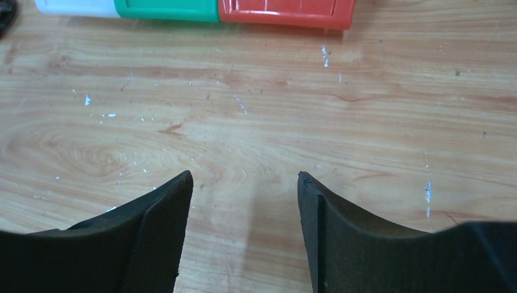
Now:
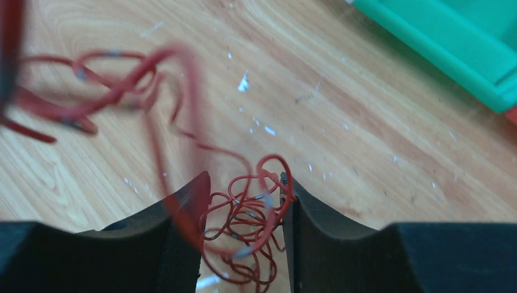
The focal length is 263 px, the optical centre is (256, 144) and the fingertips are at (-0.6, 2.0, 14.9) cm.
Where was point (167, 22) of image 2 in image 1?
[28, 96]
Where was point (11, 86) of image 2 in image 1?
out of view
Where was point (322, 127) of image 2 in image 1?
[142, 93]
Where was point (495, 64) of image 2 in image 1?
out of view
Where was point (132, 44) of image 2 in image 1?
[11, 120]
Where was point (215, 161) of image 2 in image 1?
[86, 152]
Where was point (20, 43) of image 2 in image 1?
out of view
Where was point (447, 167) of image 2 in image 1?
[221, 68]
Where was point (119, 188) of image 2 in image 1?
[32, 204]
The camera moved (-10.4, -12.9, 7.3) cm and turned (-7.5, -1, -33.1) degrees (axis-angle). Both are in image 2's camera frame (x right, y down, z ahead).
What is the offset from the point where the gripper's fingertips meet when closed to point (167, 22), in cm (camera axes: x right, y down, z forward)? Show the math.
In image 1: (28, 96)
Lens distortion: small
Corrected for the turn = (28, 96) rotated by (7.5, 1, 33.1) degrees = (97, -62)
Shift in y = -62 - 22 = -84 px
Pixels from centre = -62 - 144 = -206 px
Depth = (focal length * move down - pixels from centre * move ahead) / shift = (263 * (-12.9) - (-206) * 7.3) / (-84) = (-3392.7 - (-1503.8)) / (-84) = -1888.9 / (-84) = 22.5 cm
Right of the camera = (x - centre x) * depth / focal length = (167 - 256) * 22.5 / 263 = -7.6 cm
Down from the camera = (y - centre y) * depth / focal length = (22 - 144) * 22.5 / 263 = -10.4 cm
Offset = (right, down, depth) - fingertips = (-7.6, -10.4, 22.5) - (-0.6, 2.0, 14.9) = (-7.0, -12.4, 7.6) cm
Is that point where the fingertips would close? no
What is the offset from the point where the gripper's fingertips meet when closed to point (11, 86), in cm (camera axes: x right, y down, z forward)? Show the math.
In image 1: out of view, so can't triangulate
Depth ~ 20.2 cm
Right of the camera ~ -19.0 cm
Down from the camera ~ -4.5 cm
Offset = (right, down, depth) - fingertips = (-19.0, -4.5, 20.2) - (-0.6, 2.0, 14.9) = (-18.4, -6.5, 5.3) cm
Is that point where the fingertips would close? no
